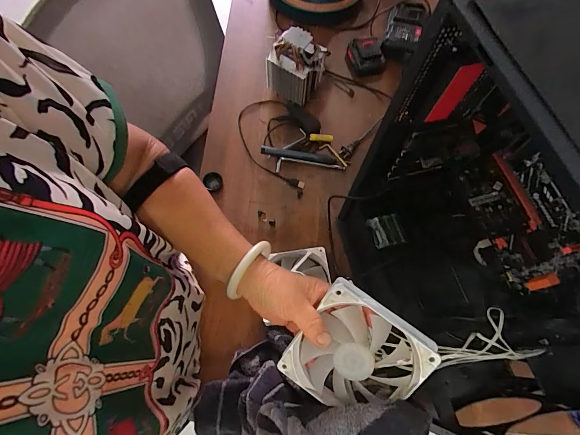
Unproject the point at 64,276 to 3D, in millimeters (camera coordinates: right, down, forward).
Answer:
(-143, 38, 206)

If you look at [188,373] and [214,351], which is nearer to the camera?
[188,373]

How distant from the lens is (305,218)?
63.2 cm

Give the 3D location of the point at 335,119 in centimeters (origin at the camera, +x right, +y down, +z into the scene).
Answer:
(10.2, -22.1, 73.3)

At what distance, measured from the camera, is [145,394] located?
302 mm

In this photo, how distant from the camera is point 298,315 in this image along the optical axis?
0.324 meters

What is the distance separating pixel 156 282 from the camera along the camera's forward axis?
0.994ft

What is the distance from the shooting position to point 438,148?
0.447 metres

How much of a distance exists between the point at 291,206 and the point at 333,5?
0.522 m

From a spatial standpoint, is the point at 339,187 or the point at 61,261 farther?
the point at 339,187

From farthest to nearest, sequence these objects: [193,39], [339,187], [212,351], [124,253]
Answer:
[193,39]
[339,187]
[212,351]
[124,253]

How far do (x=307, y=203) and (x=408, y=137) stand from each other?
25.7 cm

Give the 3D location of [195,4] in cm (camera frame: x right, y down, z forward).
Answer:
(-22.8, -51.2, 78.4)

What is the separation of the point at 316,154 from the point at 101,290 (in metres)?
0.514

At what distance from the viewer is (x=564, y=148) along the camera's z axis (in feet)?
0.582

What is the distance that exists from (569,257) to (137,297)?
1.487ft

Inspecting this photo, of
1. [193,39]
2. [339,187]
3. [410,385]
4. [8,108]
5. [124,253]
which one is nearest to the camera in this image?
[8,108]

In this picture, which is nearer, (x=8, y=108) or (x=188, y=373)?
(x=8, y=108)

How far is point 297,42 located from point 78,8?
0.436 metres

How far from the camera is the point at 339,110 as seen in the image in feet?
2.429

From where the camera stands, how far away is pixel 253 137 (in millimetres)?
698

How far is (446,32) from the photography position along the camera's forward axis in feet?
0.892

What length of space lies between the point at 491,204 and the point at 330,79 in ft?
1.628
